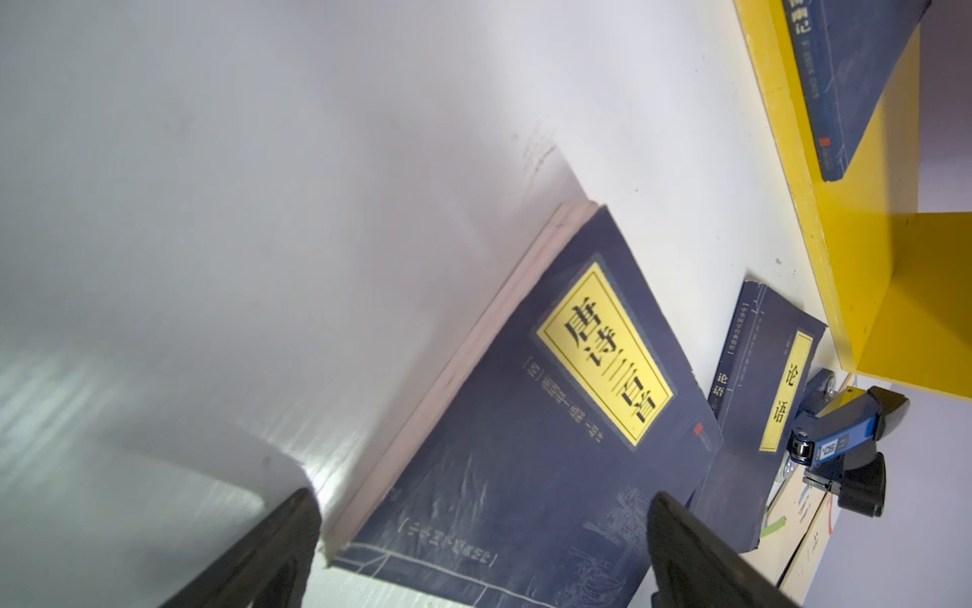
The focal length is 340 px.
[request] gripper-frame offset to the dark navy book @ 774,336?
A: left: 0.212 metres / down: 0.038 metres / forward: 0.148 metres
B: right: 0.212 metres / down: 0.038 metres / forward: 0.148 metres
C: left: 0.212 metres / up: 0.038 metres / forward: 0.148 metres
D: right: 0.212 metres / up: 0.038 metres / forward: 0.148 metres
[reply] B
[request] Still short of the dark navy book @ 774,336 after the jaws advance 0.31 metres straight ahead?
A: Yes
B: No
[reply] B
